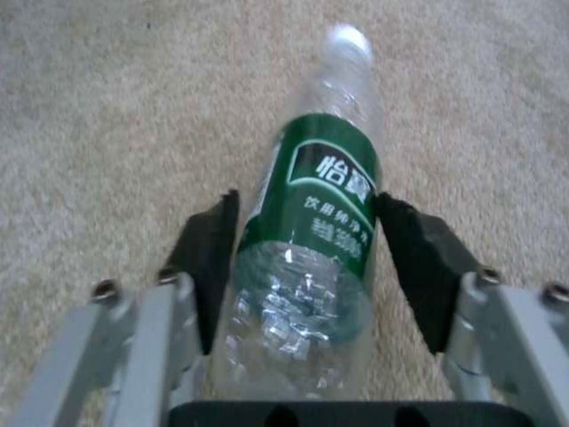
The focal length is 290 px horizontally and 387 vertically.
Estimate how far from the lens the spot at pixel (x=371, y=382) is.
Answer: 0.135m
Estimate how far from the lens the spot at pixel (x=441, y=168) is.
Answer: 0.210m
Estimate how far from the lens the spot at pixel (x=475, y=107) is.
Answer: 0.254m
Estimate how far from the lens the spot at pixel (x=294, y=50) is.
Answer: 0.251m
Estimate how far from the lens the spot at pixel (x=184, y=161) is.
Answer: 0.178m
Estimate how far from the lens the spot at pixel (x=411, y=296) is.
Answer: 0.104m
